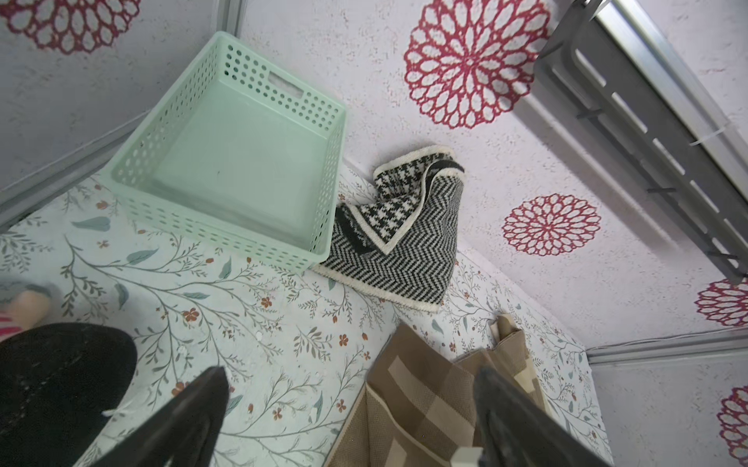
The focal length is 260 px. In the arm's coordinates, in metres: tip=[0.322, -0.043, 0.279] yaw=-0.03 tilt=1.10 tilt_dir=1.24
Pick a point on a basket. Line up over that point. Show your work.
Basket: at (181, 227)
Where the gripper would land: (237, 395)
Offset right in the picture ≈ -0.105 m
Offset up in the picture ≈ 0.168 m
Picture right, in the arm's axes = (cos(yaw), sin(yaw)) = (cos(-0.03), sin(-0.03)) = (1.000, -0.030)
Picture up, in the arm's axes = (-sin(yaw), cos(yaw)) = (0.030, 1.000)
Move = offset right × picture right + offset up × picture up = -0.105 × (1.000, -0.030) + 0.168 × (0.030, 1.000) = (-0.100, 0.171) m
Target = tip + move = (0.322, -0.043) + (-0.100, 0.171) = (0.222, 0.128) m
Distance to move = √((-0.100)² + 0.171²) = 0.198 m
Lined up before the move (within 0.02 m)? 0.198 ≥ 0.02, so no
